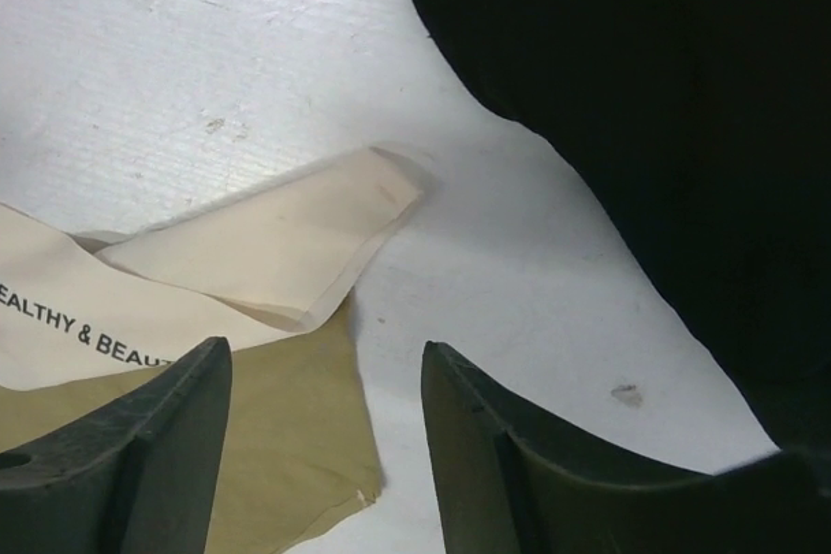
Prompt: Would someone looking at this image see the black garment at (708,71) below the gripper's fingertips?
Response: no

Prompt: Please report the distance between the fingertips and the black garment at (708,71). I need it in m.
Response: 0.119 m

